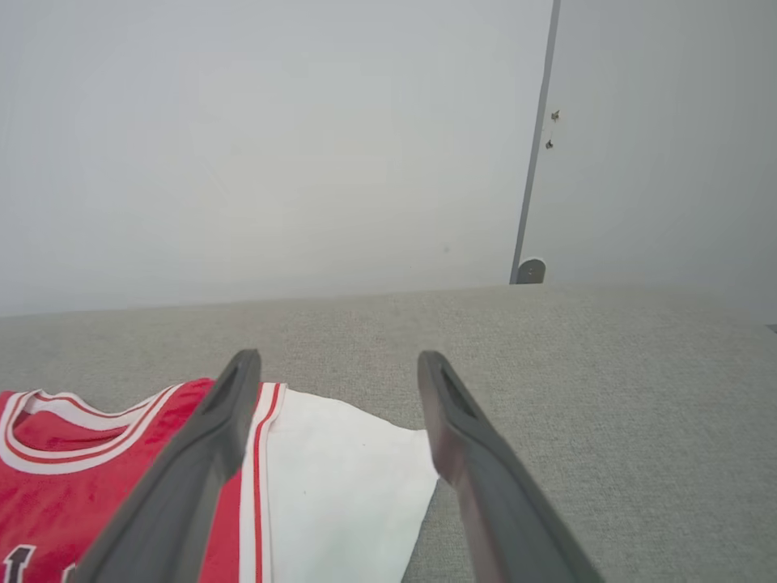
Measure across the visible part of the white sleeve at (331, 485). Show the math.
Physical size ≈ 9.8 cm
Opposite edges: (267, 486), (435, 485)
Apparent size = √((435 − 267)² + (486 − 485)²) = 168 px
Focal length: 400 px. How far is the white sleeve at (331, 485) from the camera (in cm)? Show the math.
Depth = focal length × physical size / apparent size = 400 × 9.8 / 168 = 23.3 cm
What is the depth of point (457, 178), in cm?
53.1
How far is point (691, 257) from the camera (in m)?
0.62
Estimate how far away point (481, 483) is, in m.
0.07
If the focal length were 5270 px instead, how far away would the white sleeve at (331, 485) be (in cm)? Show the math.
Depth = focal length × physical size / apparent size = 5270 × 9.8 / 168 = 307.4 cm
